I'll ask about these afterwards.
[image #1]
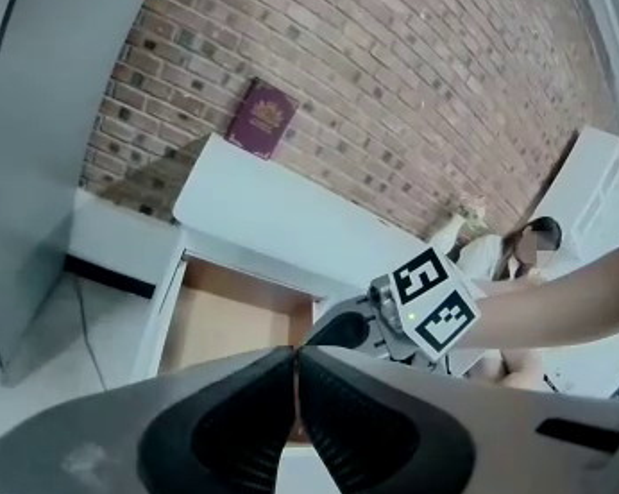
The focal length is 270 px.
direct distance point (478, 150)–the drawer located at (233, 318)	130.2 centimeters.
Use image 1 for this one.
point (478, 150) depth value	115.9 centimeters.
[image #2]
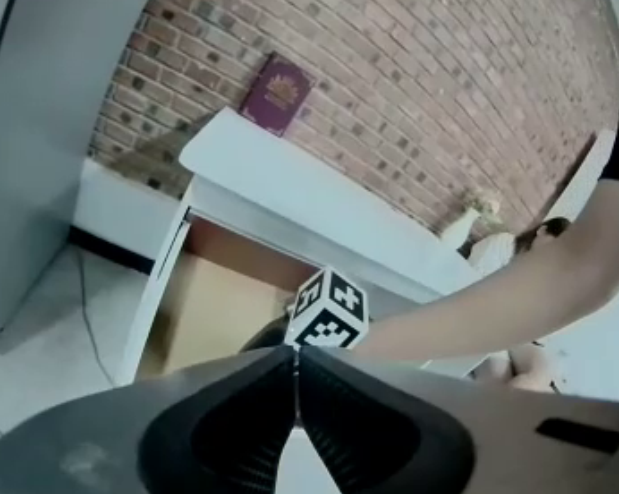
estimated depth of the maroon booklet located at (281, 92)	75.7 centimeters.
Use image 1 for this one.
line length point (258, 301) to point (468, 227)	123.4 centimeters.
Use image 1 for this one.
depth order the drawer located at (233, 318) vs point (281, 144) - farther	Point (281, 144).
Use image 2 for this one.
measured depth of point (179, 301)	45.6 centimeters.
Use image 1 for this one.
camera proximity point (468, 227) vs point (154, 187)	Point (154, 187).
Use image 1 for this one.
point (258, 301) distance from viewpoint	60.5 centimeters.
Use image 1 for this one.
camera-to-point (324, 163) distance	99.4 centimeters.
